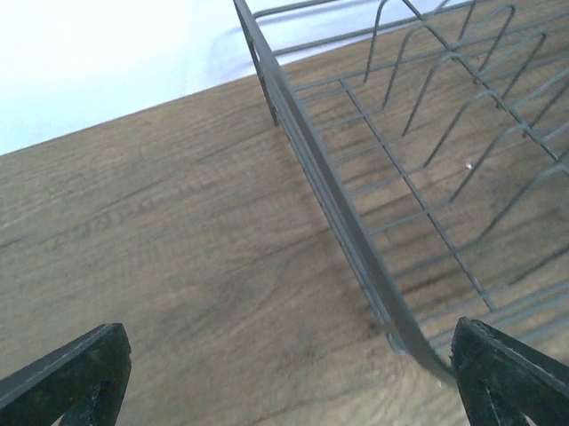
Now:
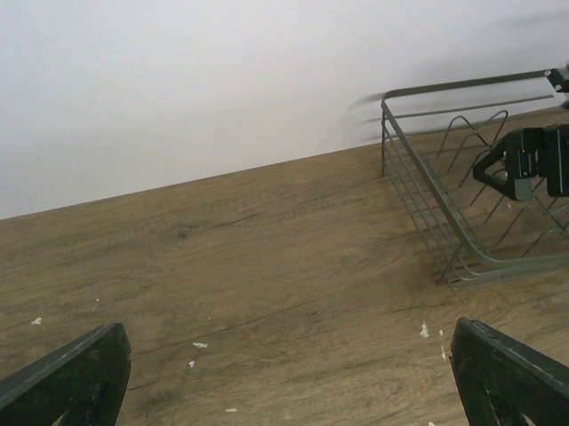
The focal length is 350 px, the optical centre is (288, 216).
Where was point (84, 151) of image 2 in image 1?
out of view
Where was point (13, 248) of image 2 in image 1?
out of view
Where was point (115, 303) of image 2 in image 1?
out of view
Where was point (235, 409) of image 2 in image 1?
out of view
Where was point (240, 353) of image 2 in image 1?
out of view
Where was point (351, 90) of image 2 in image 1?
out of view
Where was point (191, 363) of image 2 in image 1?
out of view
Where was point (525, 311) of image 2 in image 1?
hidden
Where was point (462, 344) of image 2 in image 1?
on the gripper
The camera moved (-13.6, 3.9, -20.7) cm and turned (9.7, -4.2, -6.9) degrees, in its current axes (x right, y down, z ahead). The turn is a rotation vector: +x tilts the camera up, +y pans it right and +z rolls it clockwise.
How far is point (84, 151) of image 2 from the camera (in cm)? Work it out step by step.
Match in image 1: out of view, so can't triangulate
Depth: about 41.7 cm
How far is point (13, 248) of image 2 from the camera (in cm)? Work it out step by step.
Match in image 1: out of view, so can't triangulate
Depth: about 43.4 cm
